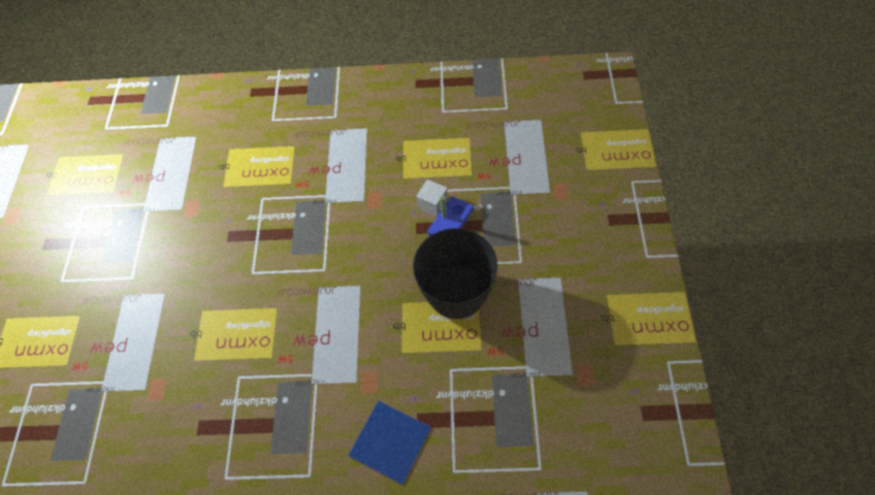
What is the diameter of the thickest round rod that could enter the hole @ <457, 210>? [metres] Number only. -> 0.021
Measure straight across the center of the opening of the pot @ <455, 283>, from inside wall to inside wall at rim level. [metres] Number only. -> 0.127
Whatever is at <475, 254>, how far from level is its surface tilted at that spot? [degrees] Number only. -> 80
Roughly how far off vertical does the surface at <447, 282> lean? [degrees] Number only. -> 90
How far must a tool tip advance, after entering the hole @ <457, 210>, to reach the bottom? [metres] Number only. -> 0.008
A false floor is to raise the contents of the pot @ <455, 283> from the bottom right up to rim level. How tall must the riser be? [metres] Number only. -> 0.098
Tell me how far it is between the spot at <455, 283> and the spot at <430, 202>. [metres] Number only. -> 0.147
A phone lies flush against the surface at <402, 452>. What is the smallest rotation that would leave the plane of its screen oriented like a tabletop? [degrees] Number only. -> 0
